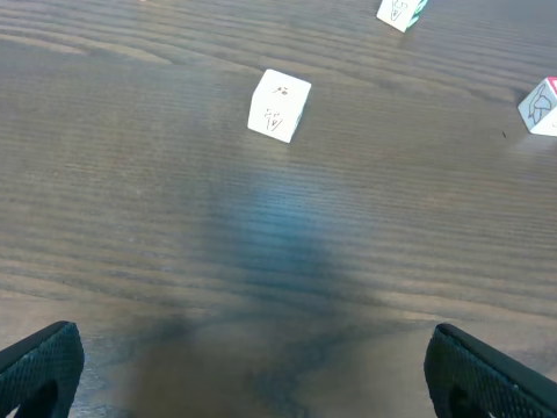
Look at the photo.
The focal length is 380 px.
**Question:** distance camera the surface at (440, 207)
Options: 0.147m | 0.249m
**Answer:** 0.249m

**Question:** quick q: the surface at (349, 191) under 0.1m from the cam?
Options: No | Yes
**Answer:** No

